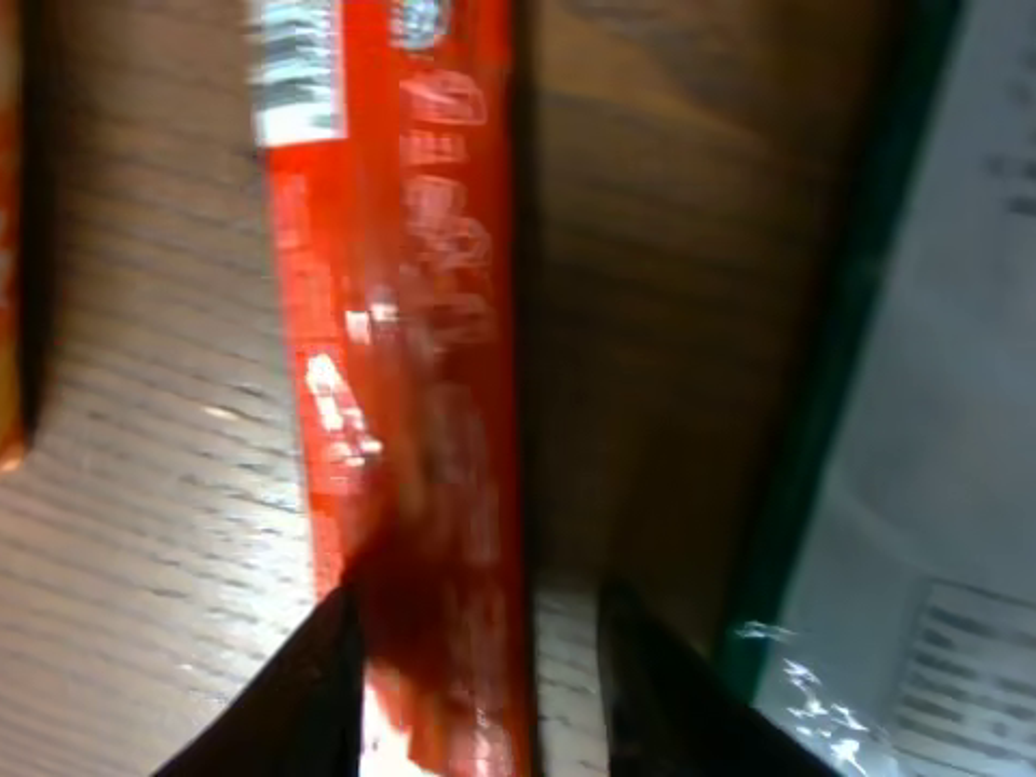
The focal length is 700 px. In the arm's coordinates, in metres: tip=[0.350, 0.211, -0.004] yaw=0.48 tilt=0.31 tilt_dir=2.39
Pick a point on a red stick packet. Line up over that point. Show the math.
Red stick packet: at (415, 324)
Spot straight below the gripper: (459, 642)
Error right in the picture ≈ -0.006 m
Error up in the picture ≈ 0.043 m
Picture right, in the arm's axes = (cos(yaw), sin(yaw)) = (cos(0.48), sin(0.48)) = (0.887, 0.462)
Picture up, in the arm's axes = (-sin(yaw), cos(yaw)) = (-0.462, 0.887)
Move = error right · picture right + error up · picture up = -0.006 · (0.887, 0.462) + 0.043 · (-0.462, 0.887) = (-0.025, 0.035) m
New position = tip + move = (0.350, 0.211) + (-0.025, 0.035) = (0.325, 0.246) m
Distance to move = √((-0.025)² + 0.035²) = 0.043 m
Lined up before the move (within 0.02 m)? 0.043 ≥ 0.02, so no
